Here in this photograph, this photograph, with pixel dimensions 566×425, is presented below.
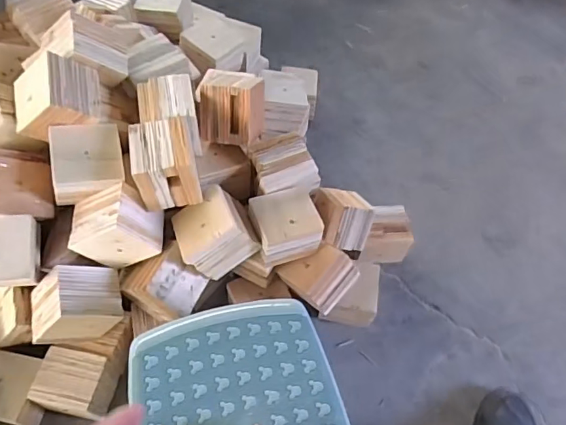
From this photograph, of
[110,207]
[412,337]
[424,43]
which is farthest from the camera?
[424,43]

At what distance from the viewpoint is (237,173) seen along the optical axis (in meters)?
0.80

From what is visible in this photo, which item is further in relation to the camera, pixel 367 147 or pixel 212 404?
pixel 367 147

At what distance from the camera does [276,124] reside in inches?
38.63

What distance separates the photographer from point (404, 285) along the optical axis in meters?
0.93

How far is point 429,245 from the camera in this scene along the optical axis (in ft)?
3.30

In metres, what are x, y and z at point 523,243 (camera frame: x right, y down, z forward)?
(0.498, 0.065, 1.012)

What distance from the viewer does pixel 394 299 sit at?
2.976 ft

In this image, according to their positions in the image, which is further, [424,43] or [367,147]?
[424,43]

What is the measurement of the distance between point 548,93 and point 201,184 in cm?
98.3

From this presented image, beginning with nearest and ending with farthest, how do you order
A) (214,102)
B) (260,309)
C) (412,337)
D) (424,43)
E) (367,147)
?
(260,309)
(214,102)
(412,337)
(367,147)
(424,43)

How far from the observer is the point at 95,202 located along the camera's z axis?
0.71 m

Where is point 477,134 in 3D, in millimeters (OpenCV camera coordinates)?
(470, -188, 1176)

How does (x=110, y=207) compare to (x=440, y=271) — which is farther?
(x=440, y=271)

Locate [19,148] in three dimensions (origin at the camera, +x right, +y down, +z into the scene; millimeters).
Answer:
(-386, -93, 721)

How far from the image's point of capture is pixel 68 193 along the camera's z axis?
0.69 meters

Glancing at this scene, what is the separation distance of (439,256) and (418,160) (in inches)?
9.55

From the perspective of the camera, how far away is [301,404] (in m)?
0.52

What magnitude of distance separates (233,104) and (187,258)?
0.25 metres

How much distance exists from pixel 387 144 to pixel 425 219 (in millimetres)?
217

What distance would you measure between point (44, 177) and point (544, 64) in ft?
4.14

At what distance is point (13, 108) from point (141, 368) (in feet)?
1.45

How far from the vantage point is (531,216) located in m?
1.04
